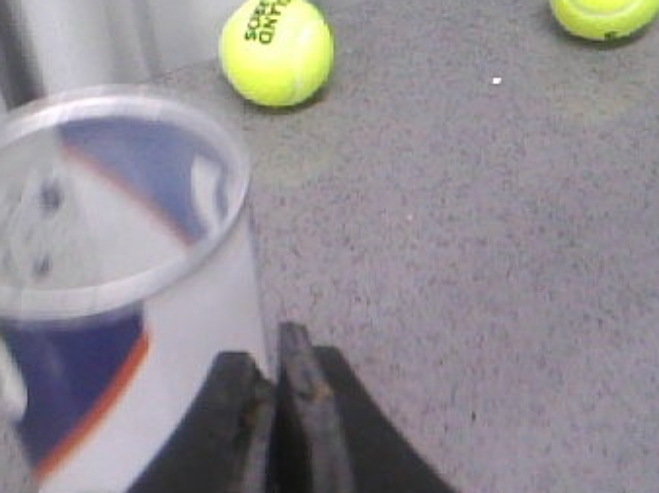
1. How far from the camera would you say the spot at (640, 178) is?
about 51.8 centimeters
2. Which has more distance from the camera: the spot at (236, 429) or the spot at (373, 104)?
the spot at (373, 104)
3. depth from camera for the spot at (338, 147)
about 55.6 centimeters
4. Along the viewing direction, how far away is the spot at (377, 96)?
about 59.0 centimeters
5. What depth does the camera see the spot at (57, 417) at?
about 22.8 centimeters
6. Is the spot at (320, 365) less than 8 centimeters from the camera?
no
